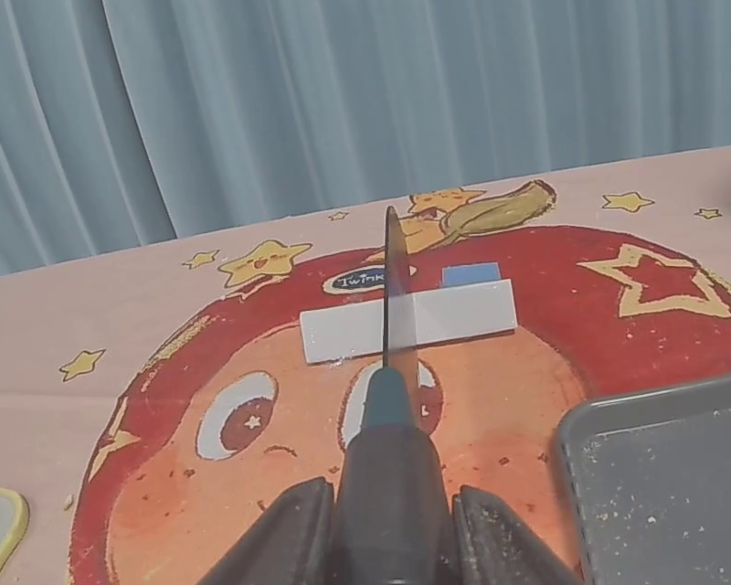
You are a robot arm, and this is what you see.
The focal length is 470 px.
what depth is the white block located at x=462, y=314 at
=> 24.6 cm
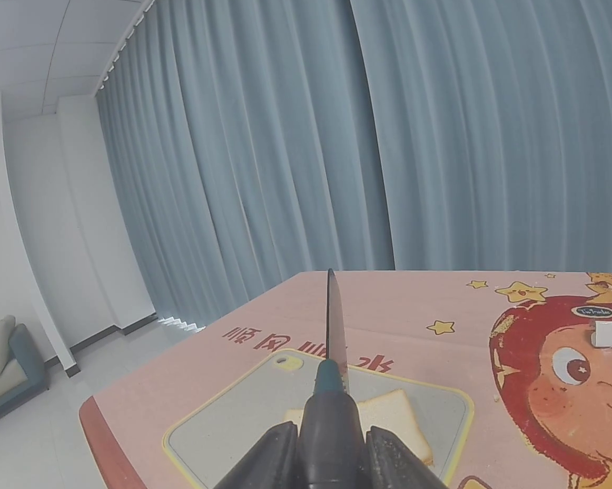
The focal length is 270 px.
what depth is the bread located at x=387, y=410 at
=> 19.5 cm
